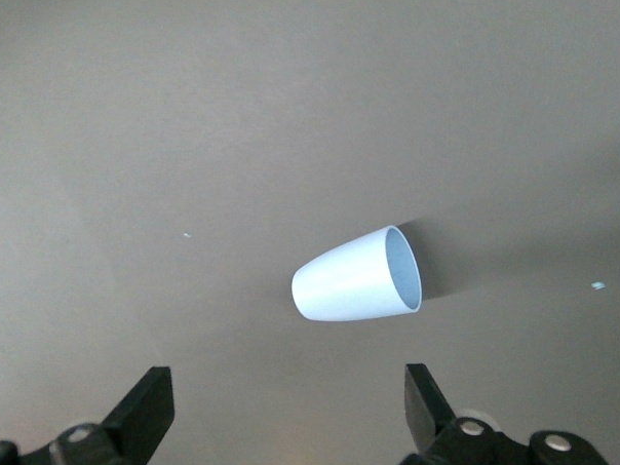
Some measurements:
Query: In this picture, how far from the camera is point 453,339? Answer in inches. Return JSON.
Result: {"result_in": 15.5}
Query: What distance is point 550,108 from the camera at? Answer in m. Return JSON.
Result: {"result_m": 0.312}
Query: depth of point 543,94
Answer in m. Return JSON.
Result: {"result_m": 0.310}
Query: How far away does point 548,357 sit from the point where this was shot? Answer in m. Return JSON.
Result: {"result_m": 0.368}
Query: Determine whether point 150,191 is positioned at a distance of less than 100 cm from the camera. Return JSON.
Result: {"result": true}
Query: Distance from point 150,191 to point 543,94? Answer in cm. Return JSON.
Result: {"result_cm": 40.2}
